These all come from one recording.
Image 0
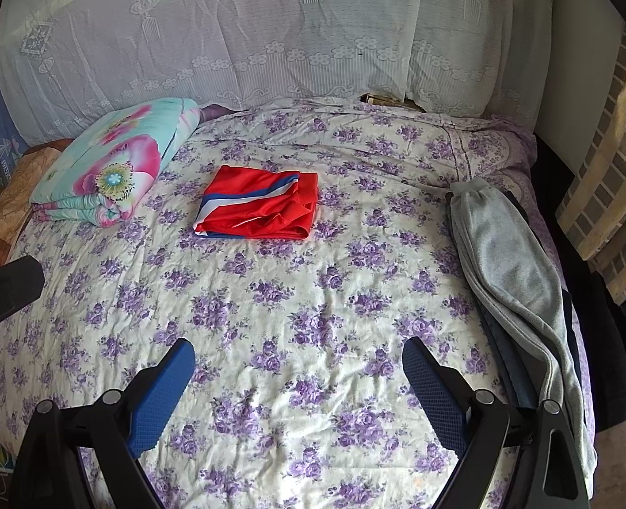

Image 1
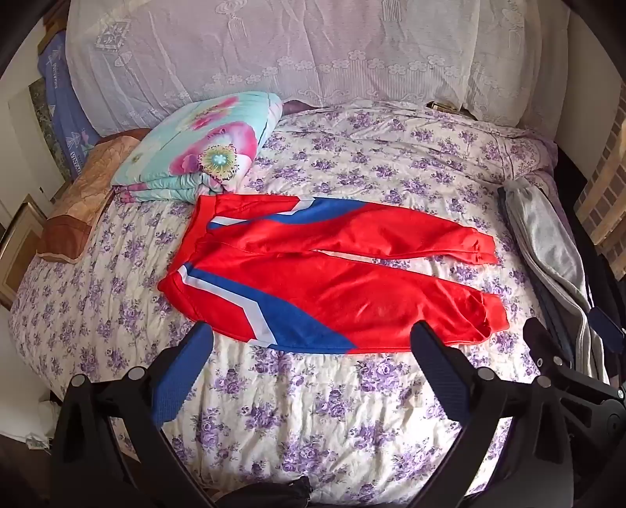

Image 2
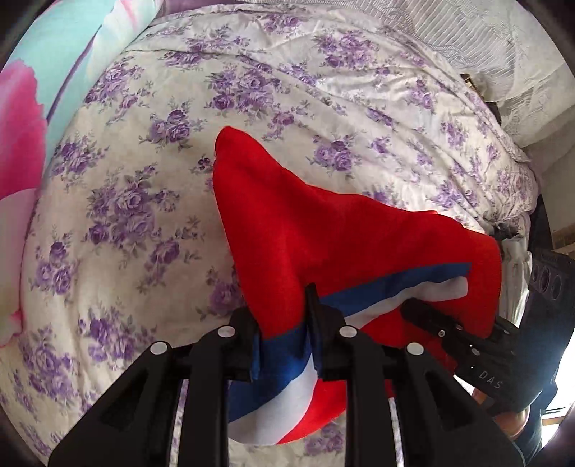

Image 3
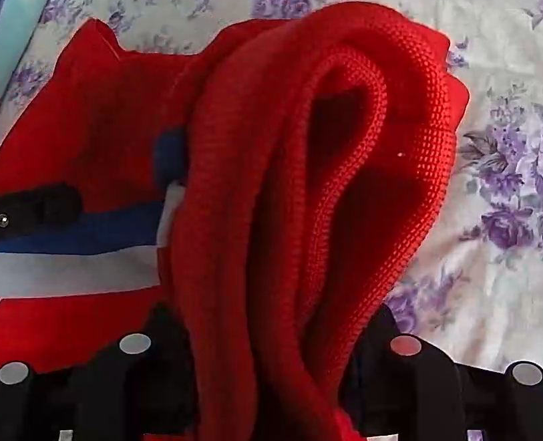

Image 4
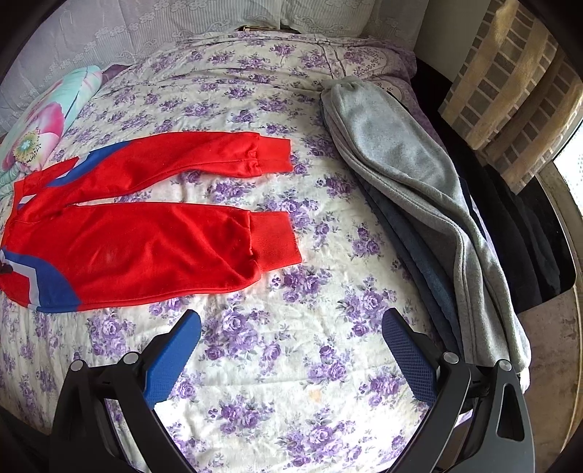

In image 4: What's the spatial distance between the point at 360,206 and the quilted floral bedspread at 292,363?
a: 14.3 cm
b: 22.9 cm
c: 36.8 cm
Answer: b
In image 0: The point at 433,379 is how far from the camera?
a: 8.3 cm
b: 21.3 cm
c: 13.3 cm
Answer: a
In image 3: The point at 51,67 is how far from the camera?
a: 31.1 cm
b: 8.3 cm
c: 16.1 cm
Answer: a
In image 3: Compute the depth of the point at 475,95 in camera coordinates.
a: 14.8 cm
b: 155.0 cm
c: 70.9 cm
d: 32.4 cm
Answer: a
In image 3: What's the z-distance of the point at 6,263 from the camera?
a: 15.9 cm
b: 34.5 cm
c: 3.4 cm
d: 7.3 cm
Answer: a
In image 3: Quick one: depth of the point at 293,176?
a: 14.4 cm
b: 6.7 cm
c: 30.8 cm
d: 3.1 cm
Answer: b
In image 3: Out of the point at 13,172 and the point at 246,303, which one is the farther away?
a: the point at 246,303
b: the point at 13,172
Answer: b
